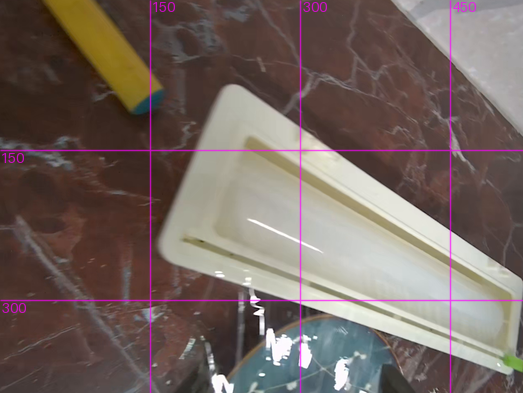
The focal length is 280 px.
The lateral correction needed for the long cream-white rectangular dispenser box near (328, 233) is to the right.
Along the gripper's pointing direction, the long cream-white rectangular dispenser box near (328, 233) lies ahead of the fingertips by 3.8 in.
